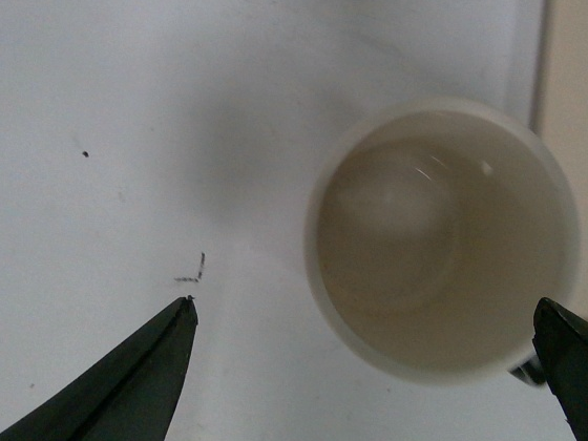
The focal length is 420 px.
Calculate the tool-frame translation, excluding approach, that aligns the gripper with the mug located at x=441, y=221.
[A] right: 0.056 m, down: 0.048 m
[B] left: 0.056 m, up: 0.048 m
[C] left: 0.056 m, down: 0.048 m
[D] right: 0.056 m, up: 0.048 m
[A] right: 0.056 m, down: 0.048 m

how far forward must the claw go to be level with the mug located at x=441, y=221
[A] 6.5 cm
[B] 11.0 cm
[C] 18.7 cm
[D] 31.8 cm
[B] 11.0 cm

